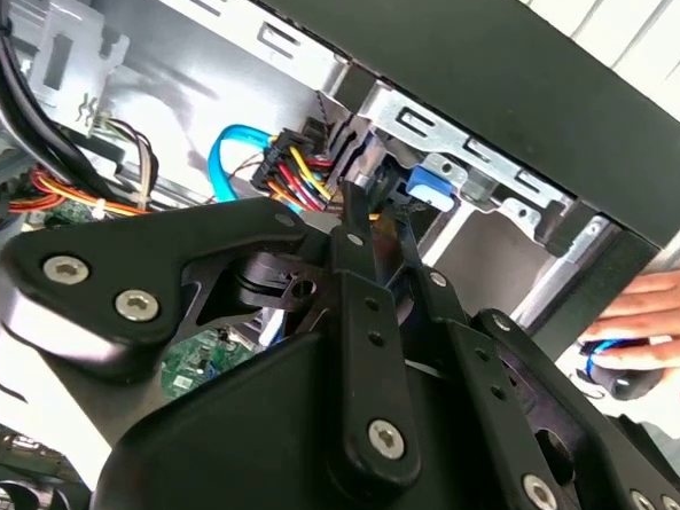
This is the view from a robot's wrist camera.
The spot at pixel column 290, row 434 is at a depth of 6.6 centimeters.
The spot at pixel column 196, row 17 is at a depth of 12.0 centimeters.
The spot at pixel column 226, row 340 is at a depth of 35.4 centimeters.
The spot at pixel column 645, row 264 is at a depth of 16.5 centimeters.
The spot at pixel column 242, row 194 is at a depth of 32.0 centimeters.
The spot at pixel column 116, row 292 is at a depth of 7.0 centimeters.
